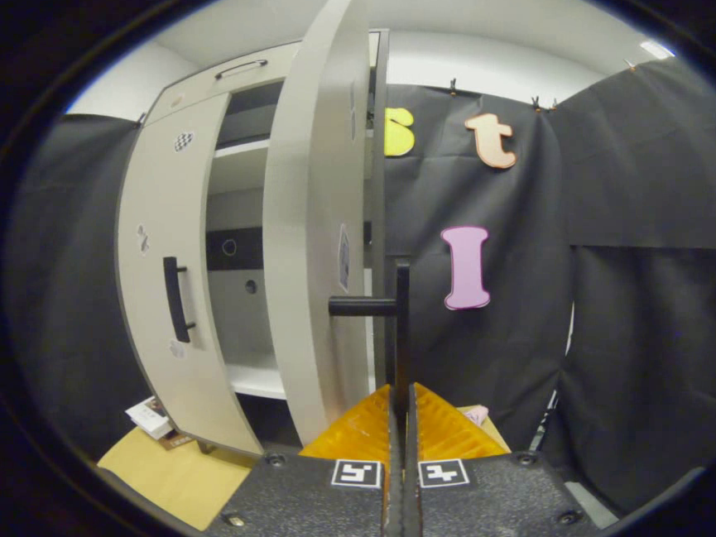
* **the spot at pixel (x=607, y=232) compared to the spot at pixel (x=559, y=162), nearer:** The spot at pixel (x=607, y=232)
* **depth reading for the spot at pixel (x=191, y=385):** 39 cm
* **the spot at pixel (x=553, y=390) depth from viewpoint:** 85 cm
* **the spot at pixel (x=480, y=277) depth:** 86 cm
